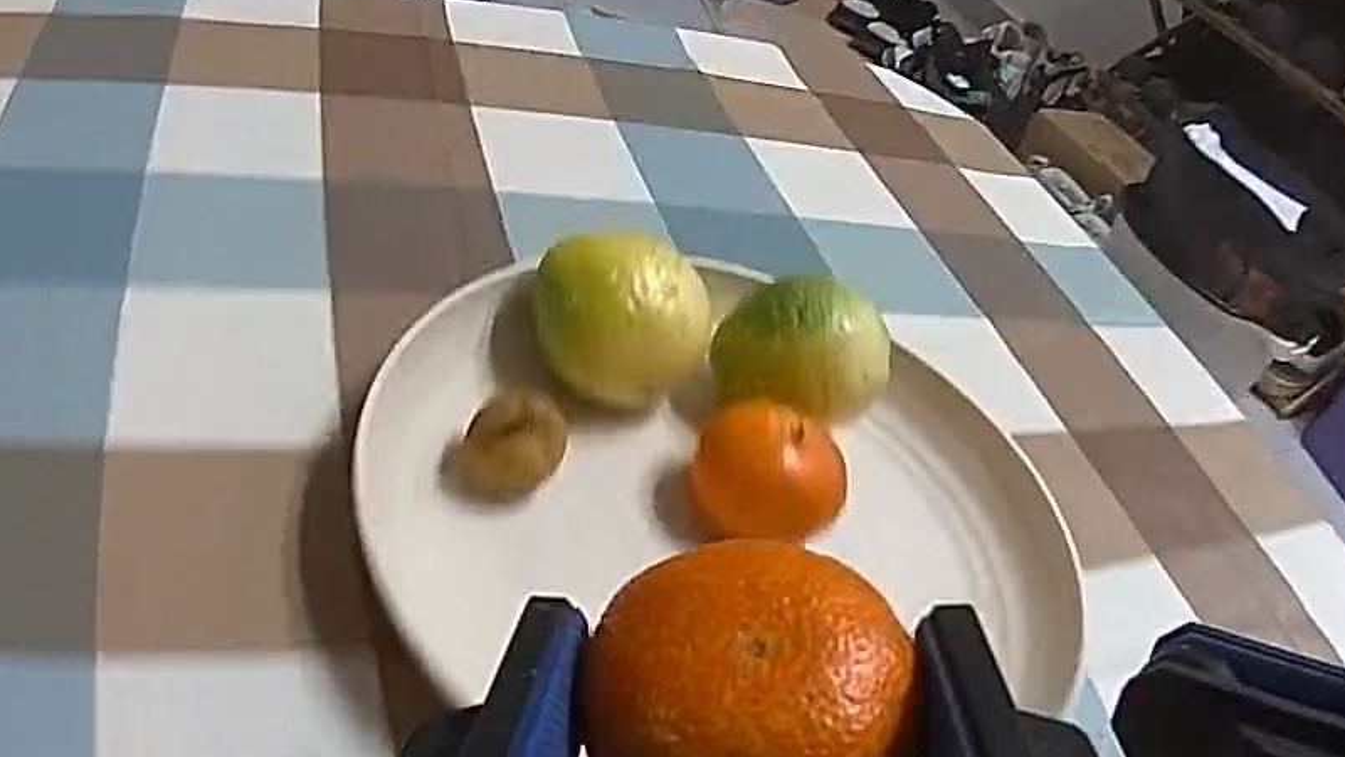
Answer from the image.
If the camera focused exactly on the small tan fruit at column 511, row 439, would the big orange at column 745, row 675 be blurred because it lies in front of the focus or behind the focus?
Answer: In front of the focus.
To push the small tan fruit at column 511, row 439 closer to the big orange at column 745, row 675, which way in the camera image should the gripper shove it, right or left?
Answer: Right.
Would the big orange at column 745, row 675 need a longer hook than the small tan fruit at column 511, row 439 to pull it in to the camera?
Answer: No.
